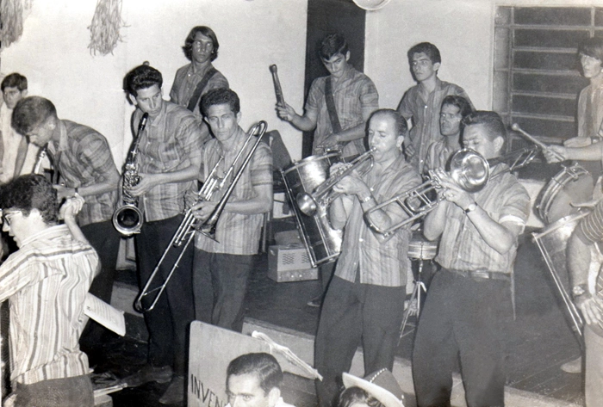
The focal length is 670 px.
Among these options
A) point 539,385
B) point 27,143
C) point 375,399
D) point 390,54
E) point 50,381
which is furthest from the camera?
point 390,54

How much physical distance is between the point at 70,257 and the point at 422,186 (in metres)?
1.72

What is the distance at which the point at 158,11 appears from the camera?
6535 mm

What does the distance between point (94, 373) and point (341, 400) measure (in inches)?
116

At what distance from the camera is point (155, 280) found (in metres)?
4.60

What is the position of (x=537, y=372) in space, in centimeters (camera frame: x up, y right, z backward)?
(-102, 143, -409)

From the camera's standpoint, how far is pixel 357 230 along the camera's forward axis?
3592 millimetres

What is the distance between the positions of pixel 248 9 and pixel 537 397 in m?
5.18

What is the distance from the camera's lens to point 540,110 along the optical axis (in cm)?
680

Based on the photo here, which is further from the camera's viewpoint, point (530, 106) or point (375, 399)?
point (530, 106)

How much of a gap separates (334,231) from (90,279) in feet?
5.25

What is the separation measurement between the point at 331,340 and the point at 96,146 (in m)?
2.12

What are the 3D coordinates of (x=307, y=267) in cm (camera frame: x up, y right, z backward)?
(-58, 6, -612)

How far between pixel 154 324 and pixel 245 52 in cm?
376

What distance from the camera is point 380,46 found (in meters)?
8.16

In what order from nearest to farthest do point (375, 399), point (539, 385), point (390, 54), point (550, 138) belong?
1. point (375, 399)
2. point (539, 385)
3. point (550, 138)
4. point (390, 54)

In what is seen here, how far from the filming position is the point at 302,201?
386 cm

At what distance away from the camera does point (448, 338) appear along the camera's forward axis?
3311 millimetres

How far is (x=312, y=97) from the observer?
17.7 feet

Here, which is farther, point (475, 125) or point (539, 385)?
point (539, 385)

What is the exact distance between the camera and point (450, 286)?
3260mm

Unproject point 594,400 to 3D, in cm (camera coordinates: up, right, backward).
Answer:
(-85, 126, -291)
